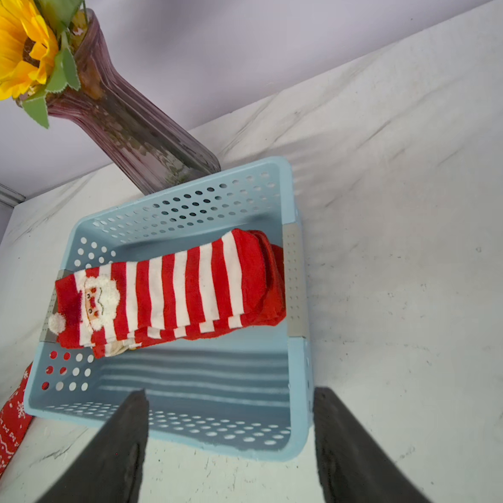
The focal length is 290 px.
Input: The blue basket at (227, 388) closer than 14 inches to the fingertips? (yes/no)
Output: Yes.
